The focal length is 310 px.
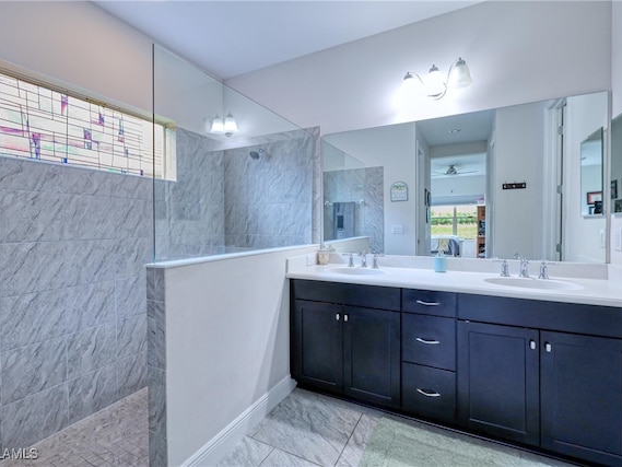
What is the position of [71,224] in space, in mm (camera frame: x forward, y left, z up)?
(1919, 1492, 55)

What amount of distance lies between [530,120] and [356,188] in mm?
1267

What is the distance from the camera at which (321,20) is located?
7.39 feet

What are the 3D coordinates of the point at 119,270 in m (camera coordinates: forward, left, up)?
(2.19, 1.36, -0.27)

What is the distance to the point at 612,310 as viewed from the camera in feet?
4.51

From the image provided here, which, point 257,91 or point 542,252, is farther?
point 257,91

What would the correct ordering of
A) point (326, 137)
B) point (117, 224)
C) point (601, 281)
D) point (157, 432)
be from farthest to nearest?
point (326, 137), point (117, 224), point (601, 281), point (157, 432)

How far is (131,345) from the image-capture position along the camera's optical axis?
2.26 metres

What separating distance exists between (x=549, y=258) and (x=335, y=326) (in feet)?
4.76

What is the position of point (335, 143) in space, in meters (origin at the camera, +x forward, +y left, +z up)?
(2.66, -0.21, 0.78)

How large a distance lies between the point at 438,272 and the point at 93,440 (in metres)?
2.36

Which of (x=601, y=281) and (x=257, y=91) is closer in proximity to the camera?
(x=601, y=281)

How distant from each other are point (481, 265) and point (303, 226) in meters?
1.41

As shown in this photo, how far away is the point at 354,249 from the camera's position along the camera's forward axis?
2613mm

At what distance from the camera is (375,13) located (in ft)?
7.17

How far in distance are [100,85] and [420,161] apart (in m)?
2.34

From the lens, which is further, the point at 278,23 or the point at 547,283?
the point at 278,23

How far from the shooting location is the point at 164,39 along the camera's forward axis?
247 centimetres

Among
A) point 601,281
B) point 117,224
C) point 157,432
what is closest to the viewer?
point 157,432

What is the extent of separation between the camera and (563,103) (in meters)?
1.91

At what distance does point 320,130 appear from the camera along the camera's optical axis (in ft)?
8.85

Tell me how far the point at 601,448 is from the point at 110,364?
9.22 ft

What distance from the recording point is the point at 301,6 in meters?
2.09
